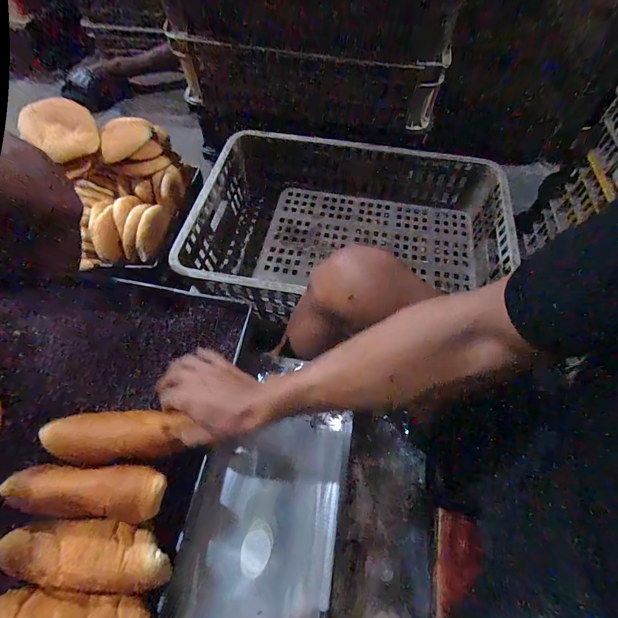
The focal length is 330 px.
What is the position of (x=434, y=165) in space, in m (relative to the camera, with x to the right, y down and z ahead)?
(0.284, -0.325, 0.728)

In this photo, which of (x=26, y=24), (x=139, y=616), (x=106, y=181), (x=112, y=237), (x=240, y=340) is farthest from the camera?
(x=26, y=24)

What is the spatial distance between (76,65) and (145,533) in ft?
4.85

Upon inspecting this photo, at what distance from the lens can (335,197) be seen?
0.83 metres

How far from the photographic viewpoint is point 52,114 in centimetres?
73.1

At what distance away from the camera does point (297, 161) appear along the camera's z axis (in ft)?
2.63

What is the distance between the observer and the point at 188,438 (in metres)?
0.37

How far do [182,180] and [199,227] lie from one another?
0.27 meters

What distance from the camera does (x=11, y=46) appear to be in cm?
111.0

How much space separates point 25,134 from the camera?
719 mm

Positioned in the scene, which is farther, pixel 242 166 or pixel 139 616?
pixel 242 166

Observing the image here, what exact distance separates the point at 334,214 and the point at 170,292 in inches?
18.49

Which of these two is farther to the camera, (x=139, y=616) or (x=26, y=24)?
(x=26, y=24)

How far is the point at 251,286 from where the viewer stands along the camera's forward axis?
54.7 centimetres

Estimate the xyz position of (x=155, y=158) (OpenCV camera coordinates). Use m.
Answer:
(-0.353, -0.349, 0.775)

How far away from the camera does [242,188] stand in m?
0.79

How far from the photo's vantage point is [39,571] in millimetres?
307

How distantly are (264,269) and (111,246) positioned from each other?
12.74 inches

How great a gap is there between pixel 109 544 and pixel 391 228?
2.429ft

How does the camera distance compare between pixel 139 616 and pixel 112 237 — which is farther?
pixel 112 237

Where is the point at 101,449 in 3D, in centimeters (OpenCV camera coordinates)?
(-22.1, 15.0, 35.6)

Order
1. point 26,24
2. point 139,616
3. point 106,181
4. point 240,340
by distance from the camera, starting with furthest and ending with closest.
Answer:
1. point 26,24
2. point 106,181
3. point 240,340
4. point 139,616

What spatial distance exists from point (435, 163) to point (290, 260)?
1.283 feet
